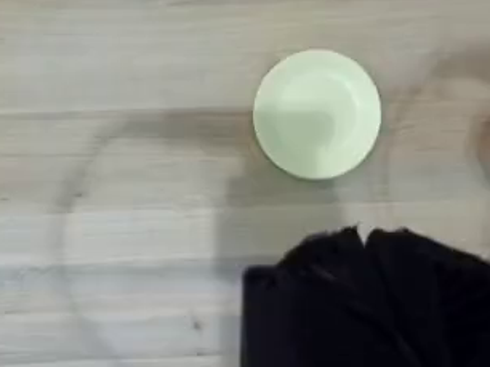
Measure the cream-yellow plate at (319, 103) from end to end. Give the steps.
Actual span ≈ 11.6 cm
Edges: (317, 50), (317, 178)
Span in the image = 178 - 50 = 128 px
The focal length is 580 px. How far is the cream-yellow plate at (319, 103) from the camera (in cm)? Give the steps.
Distance from the camera = focal length × actual span / span in the image = 580 × 11.6 / 128 = 52.6 cm
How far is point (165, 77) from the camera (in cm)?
52.8
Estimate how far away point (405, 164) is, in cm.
53.8
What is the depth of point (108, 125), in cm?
52.9
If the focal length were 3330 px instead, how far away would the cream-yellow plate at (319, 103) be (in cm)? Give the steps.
Distance from the camera = focal length × actual span / span in the image = 3330 × 11.6 / 128 = 301.8 cm
